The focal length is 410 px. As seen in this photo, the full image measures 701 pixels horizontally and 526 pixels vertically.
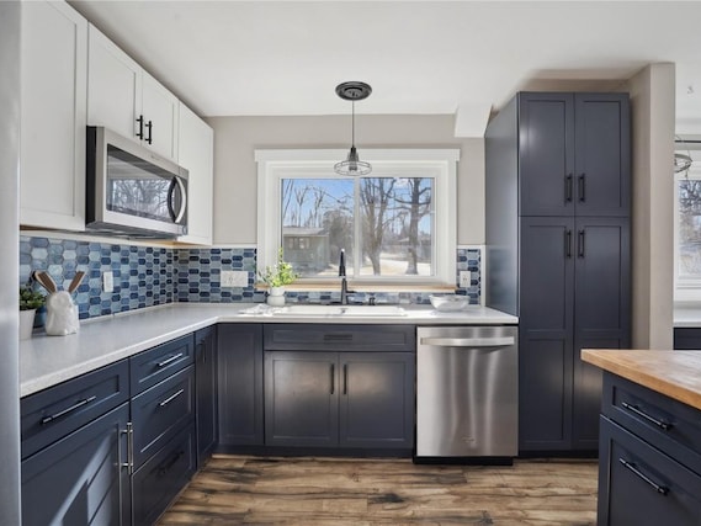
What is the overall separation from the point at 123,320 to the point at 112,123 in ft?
3.42

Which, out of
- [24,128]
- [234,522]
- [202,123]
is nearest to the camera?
[24,128]

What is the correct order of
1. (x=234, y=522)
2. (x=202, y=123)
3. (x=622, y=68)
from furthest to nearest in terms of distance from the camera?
(x=202, y=123), (x=622, y=68), (x=234, y=522)

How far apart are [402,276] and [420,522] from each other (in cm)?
170

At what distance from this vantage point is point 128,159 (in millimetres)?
1880

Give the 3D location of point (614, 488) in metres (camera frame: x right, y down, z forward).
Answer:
(0.87, 0.74, 1.31)

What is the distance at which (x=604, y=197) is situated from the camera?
2.42 meters

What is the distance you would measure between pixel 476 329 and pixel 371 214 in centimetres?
127

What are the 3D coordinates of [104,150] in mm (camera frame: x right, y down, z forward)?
(-1024, -467, 1723)

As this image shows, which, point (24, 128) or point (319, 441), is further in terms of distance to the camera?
point (319, 441)

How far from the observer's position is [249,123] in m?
3.14

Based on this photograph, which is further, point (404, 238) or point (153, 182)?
point (404, 238)

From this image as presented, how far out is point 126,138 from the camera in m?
1.87

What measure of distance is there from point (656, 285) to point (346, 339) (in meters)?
1.81

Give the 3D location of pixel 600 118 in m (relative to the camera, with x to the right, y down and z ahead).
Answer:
(1.52, -0.87, 2.42)

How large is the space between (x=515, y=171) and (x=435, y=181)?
2.57ft

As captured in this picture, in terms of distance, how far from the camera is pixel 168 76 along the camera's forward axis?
8.18ft

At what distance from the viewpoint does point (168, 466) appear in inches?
74.4

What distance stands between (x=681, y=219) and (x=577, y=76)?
1745 mm

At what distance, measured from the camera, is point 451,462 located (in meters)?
2.41

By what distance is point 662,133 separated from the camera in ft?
7.52

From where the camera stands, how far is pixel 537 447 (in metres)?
2.41
